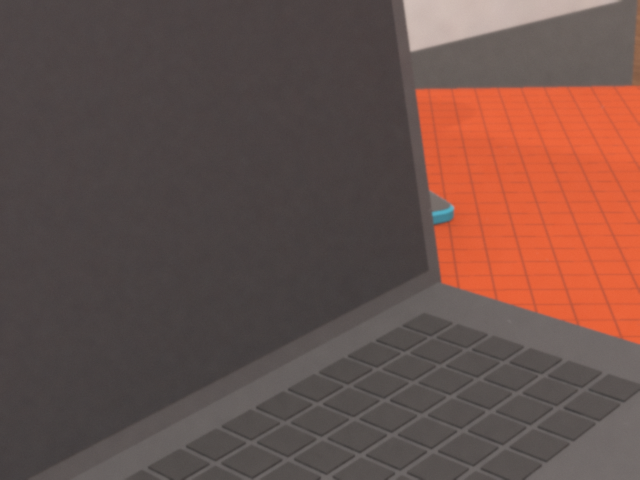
From the camera's point of view, which is nearer: the surface at column 333, row 388 or the surface at column 518, row 66?
Answer:
The surface at column 333, row 388.
Quick one: depth of the surface at column 464, row 382?
Answer:
Roughly 20.6 inches.
The surface at column 333, row 388 and the surface at column 532, row 98: distance?
Answer:
Roughly 19.3 inches.
How far from the camera would you say the surface at column 30, row 382 is?
Answer:
Roughly 17.7 inches.
I'd like the distance from the camera to the surface at column 370, row 56.
Answer:
Roughly 22.5 inches.
Estimate depth: the surface at column 532, row 98.
Answer:
Roughly 37.7 inches.
